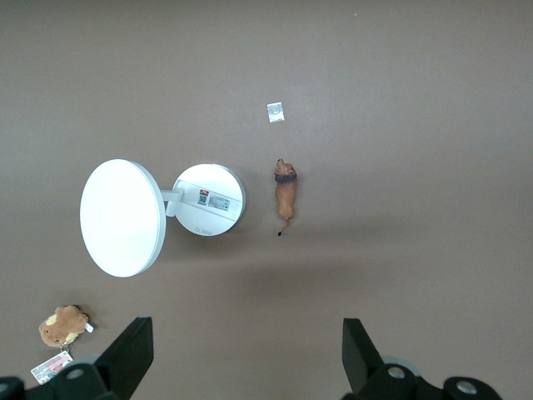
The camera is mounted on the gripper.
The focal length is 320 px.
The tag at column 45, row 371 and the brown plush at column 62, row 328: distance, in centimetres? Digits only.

12.9

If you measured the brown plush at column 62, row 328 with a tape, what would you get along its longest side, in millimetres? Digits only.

81

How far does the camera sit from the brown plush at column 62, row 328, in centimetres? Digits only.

57.0

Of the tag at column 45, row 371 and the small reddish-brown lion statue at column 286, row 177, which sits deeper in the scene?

tag

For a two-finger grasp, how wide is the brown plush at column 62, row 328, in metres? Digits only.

0.058

